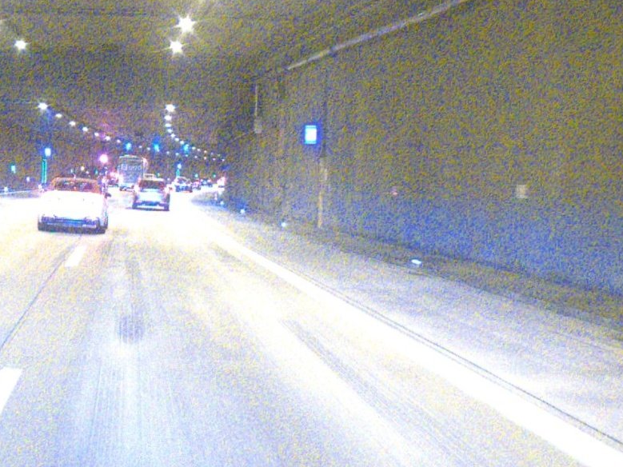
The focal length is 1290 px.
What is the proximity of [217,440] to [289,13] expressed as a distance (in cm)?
3456

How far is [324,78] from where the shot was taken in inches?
1666

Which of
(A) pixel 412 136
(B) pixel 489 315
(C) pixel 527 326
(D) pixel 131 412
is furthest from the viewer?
(A) pixel 412 136

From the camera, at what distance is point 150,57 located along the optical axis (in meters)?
64.7

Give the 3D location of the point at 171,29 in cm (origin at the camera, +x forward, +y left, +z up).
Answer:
(4827, 525, 735)

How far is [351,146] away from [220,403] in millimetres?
28978

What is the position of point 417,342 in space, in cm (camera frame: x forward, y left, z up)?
(1260, -100, -99)

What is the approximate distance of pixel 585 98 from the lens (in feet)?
61.9

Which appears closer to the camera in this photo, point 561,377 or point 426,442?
point 426,442

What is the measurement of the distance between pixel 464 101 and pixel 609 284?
8.04 meters

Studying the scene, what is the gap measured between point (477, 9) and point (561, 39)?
15.7 feet

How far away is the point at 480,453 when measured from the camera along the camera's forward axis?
24.8 feet

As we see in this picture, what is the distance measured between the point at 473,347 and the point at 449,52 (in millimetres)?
14716

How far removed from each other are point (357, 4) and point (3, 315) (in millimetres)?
20517

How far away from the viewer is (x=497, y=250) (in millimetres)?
23148

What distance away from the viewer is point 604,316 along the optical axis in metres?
15.4

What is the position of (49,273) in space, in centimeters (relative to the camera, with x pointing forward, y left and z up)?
(1962, 402, -60)

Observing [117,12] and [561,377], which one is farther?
[117,12]

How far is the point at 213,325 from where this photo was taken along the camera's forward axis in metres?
13.6

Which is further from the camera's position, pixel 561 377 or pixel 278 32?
pixel 278 32

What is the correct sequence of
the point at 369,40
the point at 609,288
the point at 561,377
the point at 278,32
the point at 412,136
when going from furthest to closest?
the point at 278,32 > the point at 369,40 > the point at 412,136 > the point at 609,288 > the point at 561,377

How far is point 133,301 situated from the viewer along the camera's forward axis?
15.8 meters

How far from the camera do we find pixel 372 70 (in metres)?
34.6
